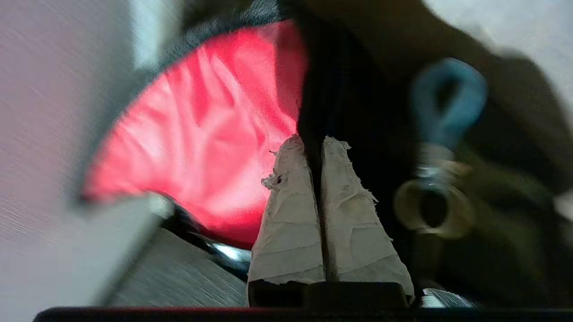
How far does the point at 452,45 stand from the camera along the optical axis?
0.703ft

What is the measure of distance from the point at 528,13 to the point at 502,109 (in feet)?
0.251

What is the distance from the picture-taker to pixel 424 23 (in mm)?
209

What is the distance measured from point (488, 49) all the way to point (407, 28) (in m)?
0.061

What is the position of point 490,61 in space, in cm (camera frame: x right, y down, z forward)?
(15.3, -7.6, 21.7)

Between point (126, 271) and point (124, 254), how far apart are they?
36 millimetres

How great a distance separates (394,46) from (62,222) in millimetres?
357

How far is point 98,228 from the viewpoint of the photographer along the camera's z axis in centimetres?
39.6

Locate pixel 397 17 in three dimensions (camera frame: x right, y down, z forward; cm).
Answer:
(8.0, -10.7, 21.2)

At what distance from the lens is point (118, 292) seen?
566 mm

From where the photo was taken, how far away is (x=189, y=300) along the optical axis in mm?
603

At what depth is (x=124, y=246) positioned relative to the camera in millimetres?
593

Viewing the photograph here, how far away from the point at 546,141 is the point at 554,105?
0.036m

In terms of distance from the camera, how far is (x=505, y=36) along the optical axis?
0.202 m

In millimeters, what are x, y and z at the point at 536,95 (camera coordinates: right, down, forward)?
(195, -53, 225)

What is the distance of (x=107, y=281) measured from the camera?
569mm

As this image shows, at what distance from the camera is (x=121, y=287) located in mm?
572
